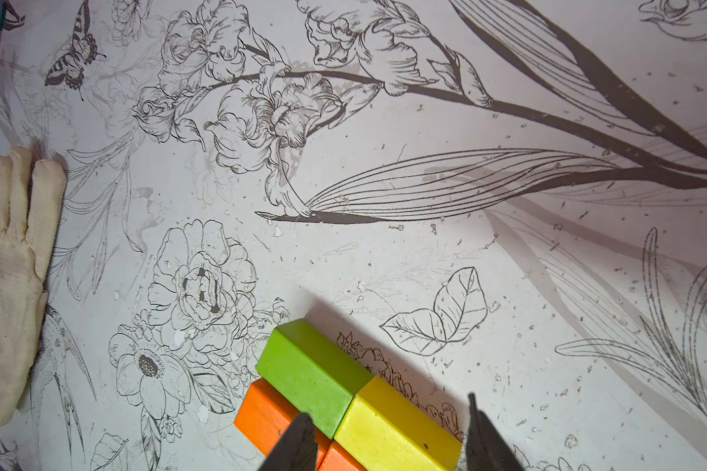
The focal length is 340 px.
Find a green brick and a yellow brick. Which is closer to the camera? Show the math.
Green brick: at (303, 363), depth ≈ 19.5 cm
Yellow brick: at (408, 452), depth ≈ 17.2 cm
Compare the depths: 17.2 < 19.5
Closer to the camera: yellow brick
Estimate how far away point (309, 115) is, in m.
0.23
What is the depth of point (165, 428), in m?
0.27
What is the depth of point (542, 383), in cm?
17.9
